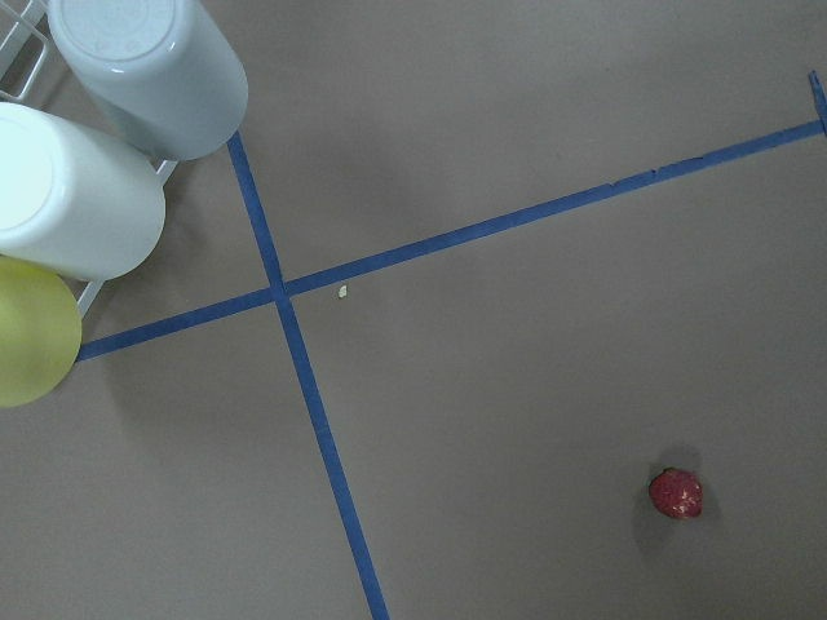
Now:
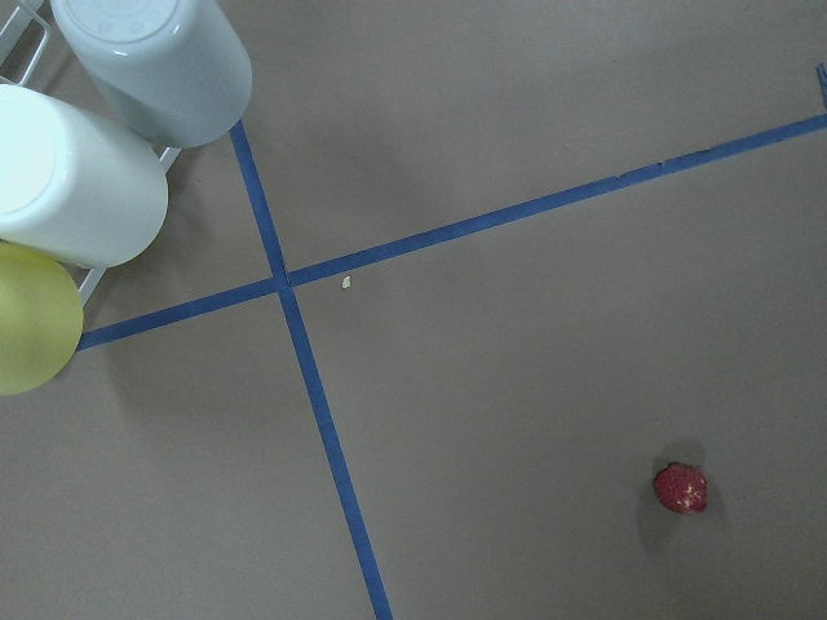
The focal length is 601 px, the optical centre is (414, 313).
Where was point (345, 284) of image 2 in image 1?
[342, 294]
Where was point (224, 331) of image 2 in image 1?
[222, 341]
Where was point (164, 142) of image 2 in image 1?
[161, 155]
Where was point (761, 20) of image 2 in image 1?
[752, 28]
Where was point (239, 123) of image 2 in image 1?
[237, 135]
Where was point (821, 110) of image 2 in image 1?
[812, 116]
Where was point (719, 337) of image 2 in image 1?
[713, 343]
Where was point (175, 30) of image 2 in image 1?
[170, 47]
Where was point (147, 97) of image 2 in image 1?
[144, 112]
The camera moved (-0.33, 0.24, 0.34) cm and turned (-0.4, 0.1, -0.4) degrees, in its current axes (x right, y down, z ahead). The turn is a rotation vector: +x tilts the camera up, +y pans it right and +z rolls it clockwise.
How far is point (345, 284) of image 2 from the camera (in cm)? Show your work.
In image 1: (342, 294)
Lens distortion: small
Corrected for the turn = (342, 294) rotated by (0.4, -0.1, 0.4) degrees = (341, 289)
Disparity in y = 289 − 284 = 5 px, too small to triangulate
Estimated depth ≈ 39.1 cm
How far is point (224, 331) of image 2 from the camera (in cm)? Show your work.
In image 1: (222, 341)
Lens distortion: small
Corrected for the turn = (222, 341) rotated by (0.4, -0.1, 0.4) degrees = (221, 335)
Disparity in y = 335 − 331 = 4 px, too small to triangulate
Estimated depth ≈ 38.5 cm
